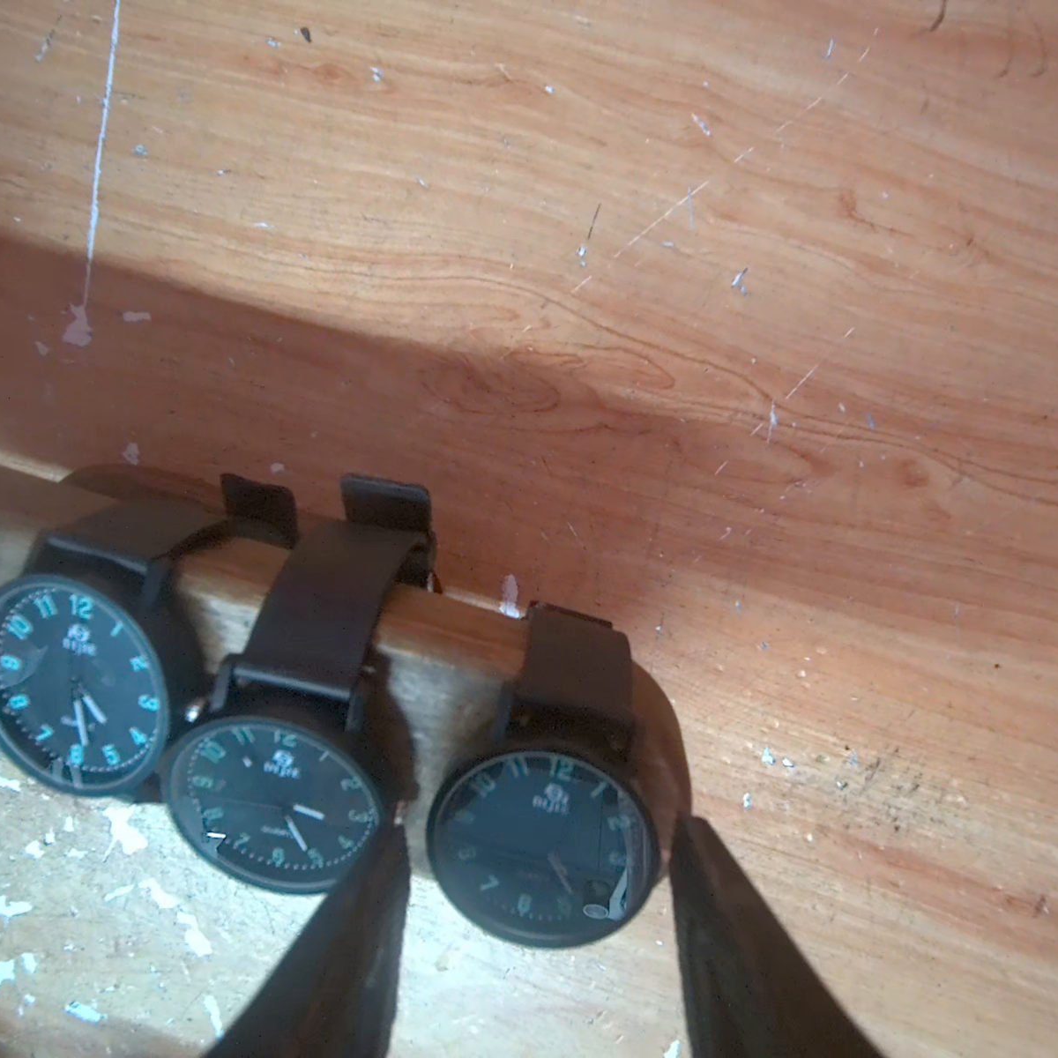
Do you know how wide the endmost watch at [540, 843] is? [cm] 3.0 cm
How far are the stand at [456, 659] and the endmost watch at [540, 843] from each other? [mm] 32 mm
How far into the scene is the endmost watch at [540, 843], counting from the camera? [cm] 10.0 cm
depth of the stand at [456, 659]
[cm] 10.6 cm
